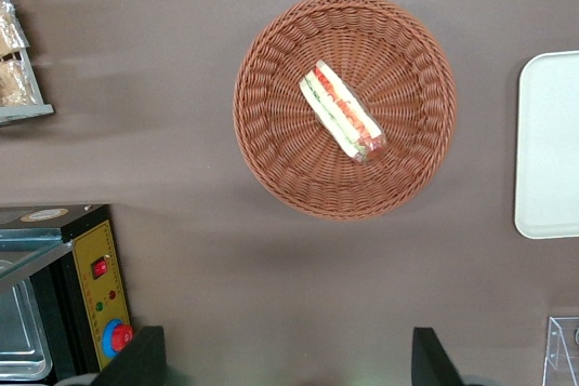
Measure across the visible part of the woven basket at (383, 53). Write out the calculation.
True size ≈ 28.9 cm
Opposite edges: (234, 106), (455, 106)
Apparent size = 455 - 234 = 221 px
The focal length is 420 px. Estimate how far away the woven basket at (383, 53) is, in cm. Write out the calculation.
Depth = focal length · true size / apparent size = 420 · 28.9 / 221 = 54.9 cm
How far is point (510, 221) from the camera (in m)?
0.632
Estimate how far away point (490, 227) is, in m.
0.637
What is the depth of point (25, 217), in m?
0.611
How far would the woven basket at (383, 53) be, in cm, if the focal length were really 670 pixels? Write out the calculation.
Depth = focal length · true size / apparent size = 670 · 28.9 / 221 = 87.6 cm
